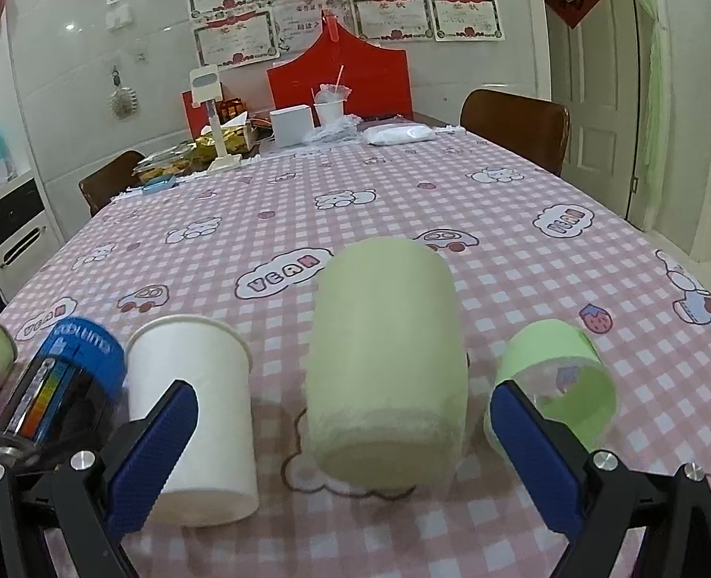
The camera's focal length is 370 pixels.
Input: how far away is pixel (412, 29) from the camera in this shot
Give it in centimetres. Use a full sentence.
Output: Relative to the camera, pixel (412, 29) sits at a depth of 102.0 centimetres.
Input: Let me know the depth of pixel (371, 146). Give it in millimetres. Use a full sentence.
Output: Along the camera's viewing axis, pixel (371, 146) is 682 millimetres out.
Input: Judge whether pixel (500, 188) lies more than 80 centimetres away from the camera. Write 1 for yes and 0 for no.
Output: 0
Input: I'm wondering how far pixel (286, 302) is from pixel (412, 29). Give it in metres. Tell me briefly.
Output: Straight-line distance, pixel (412, 29) to pixel (286, 302): 1.183 metres.
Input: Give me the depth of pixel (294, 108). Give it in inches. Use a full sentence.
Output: Pixel (294, 108) lies at roughly 31.5 inches from the camera.
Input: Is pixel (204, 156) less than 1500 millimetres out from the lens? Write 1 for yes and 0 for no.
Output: 1
